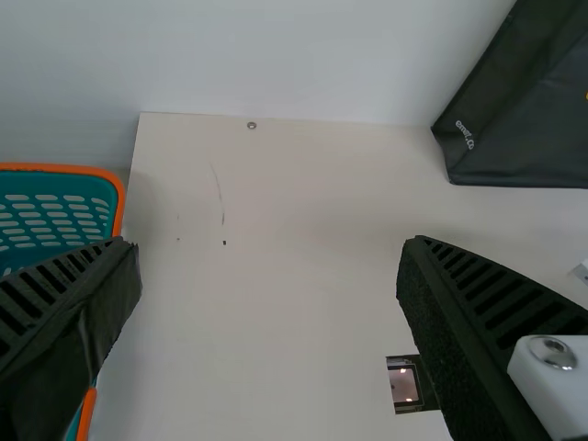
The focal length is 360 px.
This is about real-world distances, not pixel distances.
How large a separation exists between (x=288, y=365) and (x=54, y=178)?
1.166 ft

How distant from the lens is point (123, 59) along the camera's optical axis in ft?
1.542

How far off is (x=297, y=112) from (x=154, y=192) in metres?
0.255

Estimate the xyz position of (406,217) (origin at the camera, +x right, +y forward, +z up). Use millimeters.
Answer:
(166, 530, -4)

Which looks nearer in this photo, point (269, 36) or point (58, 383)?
point (58, 383)

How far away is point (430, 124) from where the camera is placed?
2.081 ft

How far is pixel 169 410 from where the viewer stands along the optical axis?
14.10 inches

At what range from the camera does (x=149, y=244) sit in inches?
17.43

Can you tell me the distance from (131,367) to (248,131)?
0.360m

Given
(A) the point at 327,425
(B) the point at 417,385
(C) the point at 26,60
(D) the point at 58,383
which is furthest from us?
(C) the point at 26,60

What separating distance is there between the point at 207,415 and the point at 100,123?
453mm

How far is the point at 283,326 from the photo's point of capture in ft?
1.377

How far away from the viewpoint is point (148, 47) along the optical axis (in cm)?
46.0

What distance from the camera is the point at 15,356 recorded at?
6.8 cm

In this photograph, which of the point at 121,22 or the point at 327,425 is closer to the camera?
the point at 327,425

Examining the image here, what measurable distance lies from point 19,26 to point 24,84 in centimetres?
8.9

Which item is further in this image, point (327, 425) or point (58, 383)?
point (327, 425)

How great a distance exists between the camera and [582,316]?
0.238 feet

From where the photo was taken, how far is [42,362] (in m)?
0.070

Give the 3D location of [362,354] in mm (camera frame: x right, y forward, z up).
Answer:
(80, 419, -164)

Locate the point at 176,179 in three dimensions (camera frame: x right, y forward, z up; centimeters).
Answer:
(-16.3, 49.7, 4.9)

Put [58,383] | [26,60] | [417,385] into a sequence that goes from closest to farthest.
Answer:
[58,383] → [417,385] → [26,60]

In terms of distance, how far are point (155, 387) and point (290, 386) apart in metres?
0.141
